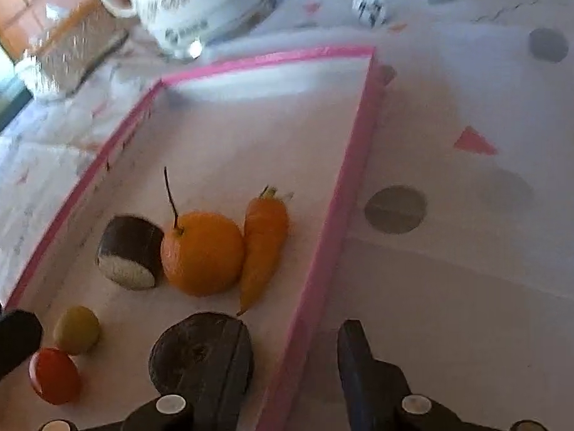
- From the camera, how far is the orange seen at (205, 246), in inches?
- approximately 6.3 in
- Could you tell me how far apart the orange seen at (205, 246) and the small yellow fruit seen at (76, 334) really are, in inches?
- approximately 3.5 in
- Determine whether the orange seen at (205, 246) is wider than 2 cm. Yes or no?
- yes
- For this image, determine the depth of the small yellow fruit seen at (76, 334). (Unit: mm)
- approximately 171 mm
